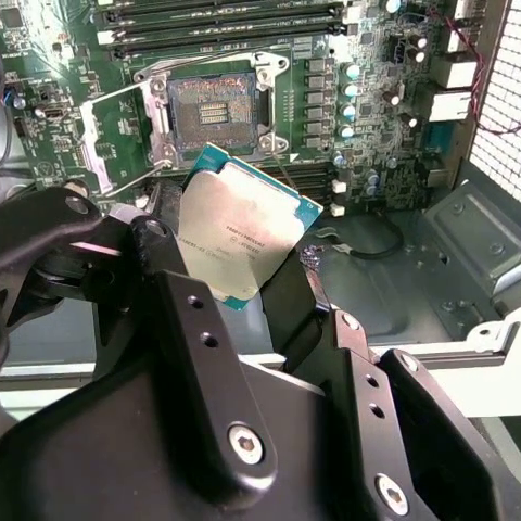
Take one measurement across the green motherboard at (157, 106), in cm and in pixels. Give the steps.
Physical size ≈ 28.0 cm
Endpoints: (13, 106), (417, 106)
Size in pixels = 417 - 13 = 404 px
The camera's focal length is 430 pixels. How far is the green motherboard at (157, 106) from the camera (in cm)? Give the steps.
Distance from the camera = focal length · physical size / size in pixels = 430 · 28.0 / 404 = 29.8 cm
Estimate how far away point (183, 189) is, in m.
0.139
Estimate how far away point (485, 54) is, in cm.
24.9
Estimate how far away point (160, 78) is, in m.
0.284
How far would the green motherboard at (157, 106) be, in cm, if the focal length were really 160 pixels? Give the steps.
Distance from the camera = focal length · physical size / size in pixels = 160 · 28.0 / 404 = 11.1 cm
